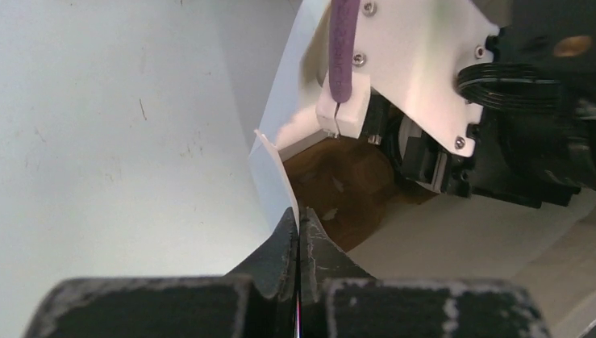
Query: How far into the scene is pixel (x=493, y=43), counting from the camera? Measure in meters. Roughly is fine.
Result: 0.15 m
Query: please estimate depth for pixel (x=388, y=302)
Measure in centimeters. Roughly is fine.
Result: 3 cm
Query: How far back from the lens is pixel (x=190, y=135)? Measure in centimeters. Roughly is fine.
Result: 39 cm
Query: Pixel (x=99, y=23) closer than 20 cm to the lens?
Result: nope
